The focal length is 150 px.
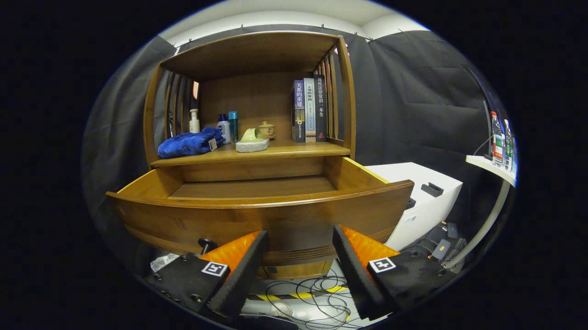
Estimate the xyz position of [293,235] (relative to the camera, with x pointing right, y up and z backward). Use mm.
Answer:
(-4, -73, -136)

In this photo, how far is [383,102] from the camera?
1.000m

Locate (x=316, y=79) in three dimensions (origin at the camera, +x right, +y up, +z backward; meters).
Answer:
(0.066, 0.369, -0.429)

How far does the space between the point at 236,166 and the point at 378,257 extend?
0.465m

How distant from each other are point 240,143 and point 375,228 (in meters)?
0.335

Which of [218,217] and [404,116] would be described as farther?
[404,116]

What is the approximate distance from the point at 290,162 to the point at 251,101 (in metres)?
0.415

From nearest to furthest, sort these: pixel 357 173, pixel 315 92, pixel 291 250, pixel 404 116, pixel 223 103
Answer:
pixel 291 250, pixel 357 173, pixel 315 92, pixel 223 103, pixel 404 116

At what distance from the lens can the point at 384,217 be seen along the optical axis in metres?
0.149

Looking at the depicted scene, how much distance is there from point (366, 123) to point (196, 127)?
3.624ft

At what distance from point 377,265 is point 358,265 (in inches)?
0.55

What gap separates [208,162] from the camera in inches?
12.21

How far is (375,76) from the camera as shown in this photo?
2.930 ft

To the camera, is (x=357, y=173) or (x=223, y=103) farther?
(x=223, y=103)

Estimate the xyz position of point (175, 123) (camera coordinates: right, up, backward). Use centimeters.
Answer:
(-45.9, 20.7, -39.4)

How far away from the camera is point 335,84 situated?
0.379 meters

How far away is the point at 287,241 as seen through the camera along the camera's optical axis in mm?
138

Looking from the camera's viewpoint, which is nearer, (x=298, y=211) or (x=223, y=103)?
(x=298, y=211)

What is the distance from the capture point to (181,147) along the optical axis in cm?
32.5

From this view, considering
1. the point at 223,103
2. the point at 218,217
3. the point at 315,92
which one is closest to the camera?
the point at 218,217

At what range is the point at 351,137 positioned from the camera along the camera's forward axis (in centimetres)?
32.8

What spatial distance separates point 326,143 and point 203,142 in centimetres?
36.9

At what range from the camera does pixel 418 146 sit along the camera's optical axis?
88.4 centimetres
